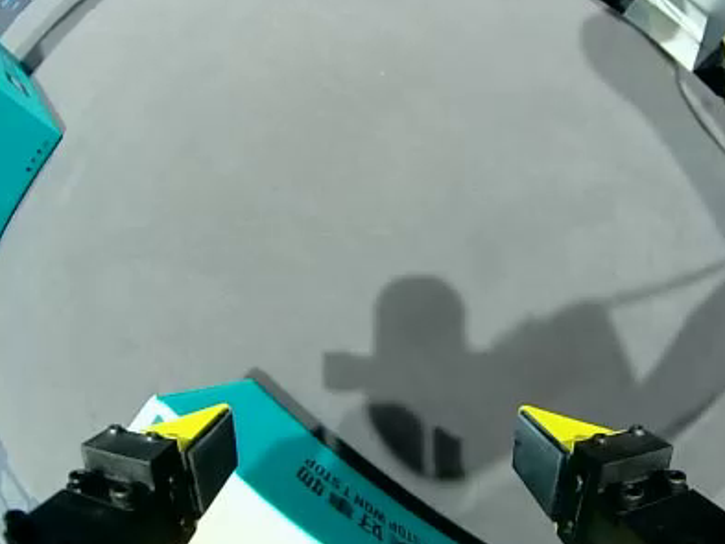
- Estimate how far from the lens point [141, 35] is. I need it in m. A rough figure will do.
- about 0.40 m
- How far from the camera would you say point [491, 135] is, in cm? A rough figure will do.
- about 33 cm
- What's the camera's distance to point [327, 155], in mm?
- about 340 mm
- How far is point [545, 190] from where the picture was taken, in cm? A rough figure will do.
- about 32 cm
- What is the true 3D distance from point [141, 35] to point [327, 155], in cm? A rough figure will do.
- about 36 cm
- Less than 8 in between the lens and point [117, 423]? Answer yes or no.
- no
